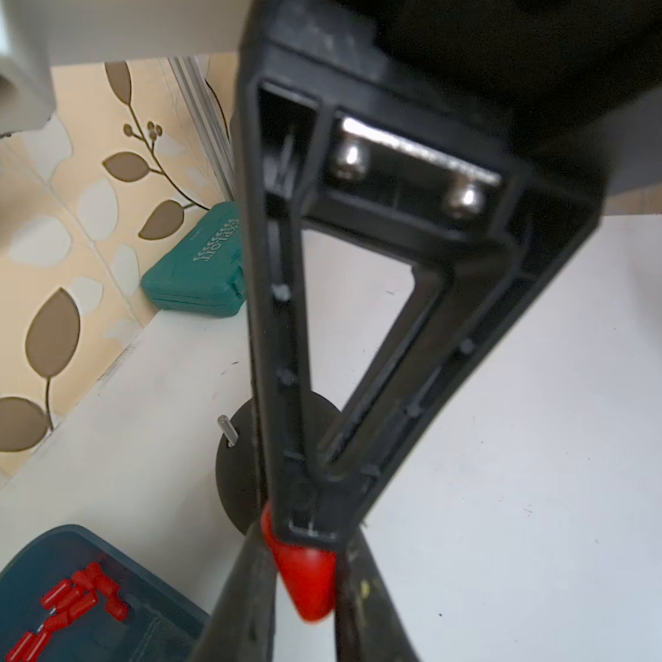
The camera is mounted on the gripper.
Report the distance the blue tray located at (x=144, y=644) lies ahead of the fingertips along the gripper's heading.
Answer:
Roughly 11.4 centimeters.
Find how much the blue tray located at (x=144, y=644) is above or below the end effector axis, per the wrist camera.
Answer:
28.2 centimeters down.
Is the blue tray located at (x=144, y=644) leftward or rightward of the gripper?
Answer:
Left.
